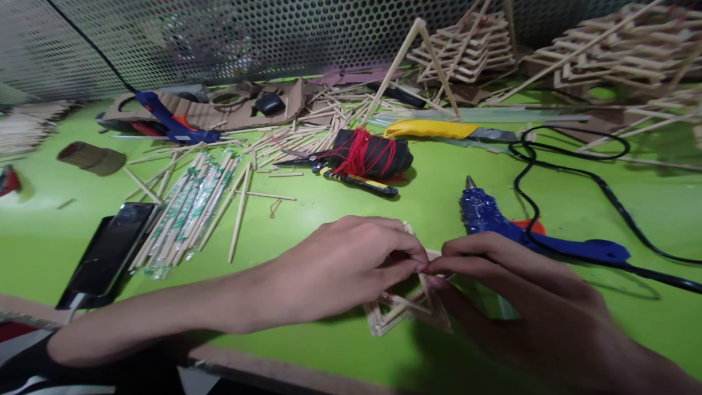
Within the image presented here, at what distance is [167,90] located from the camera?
33.0 cm

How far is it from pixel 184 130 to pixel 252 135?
0.393 feet

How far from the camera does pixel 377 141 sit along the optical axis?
0.206 metres

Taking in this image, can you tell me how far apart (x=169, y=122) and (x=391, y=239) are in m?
0.436

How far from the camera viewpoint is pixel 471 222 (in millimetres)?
209

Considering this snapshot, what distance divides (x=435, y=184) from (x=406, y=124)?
4.74 inches

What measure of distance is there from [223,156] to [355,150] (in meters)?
0.254

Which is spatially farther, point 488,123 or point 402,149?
point 488,123

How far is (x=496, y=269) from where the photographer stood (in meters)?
0.123

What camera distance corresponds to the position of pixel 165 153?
31.2cm

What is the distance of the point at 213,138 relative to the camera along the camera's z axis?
299 millimetres

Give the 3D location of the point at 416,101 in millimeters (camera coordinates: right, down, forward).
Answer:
(103, -205, 301)

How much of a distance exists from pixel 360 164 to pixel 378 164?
2.1 cm

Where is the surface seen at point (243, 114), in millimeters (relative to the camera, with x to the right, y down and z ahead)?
(-217, -224, 334)

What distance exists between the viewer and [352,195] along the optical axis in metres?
0.255

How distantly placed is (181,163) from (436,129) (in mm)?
446

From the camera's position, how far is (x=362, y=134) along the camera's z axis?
19.9 centimetres

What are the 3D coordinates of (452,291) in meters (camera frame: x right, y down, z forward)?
(0.073, 0.091, 0.143)

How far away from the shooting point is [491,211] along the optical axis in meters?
0.206
